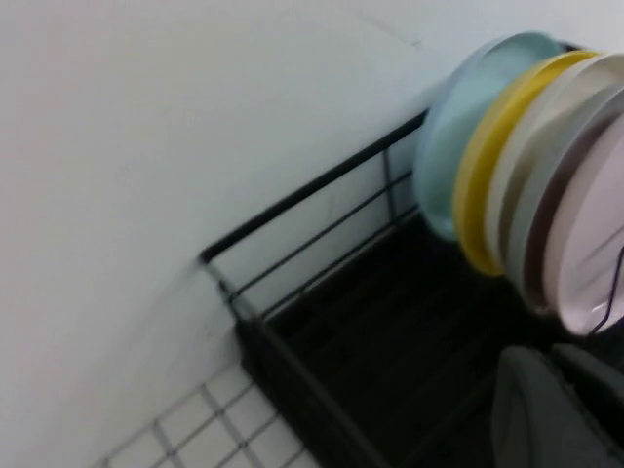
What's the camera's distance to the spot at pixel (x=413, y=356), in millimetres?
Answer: 515 millimetres.
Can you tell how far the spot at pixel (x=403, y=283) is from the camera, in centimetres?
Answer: 58.0 centimetres.
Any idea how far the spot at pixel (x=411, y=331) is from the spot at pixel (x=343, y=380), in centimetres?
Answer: 7.7 centimetres.
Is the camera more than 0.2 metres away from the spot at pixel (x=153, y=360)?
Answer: Yep.
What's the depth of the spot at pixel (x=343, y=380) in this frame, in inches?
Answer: 20.1 inches.
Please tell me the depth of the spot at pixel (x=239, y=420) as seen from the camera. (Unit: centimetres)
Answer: 51.8 centimetres.
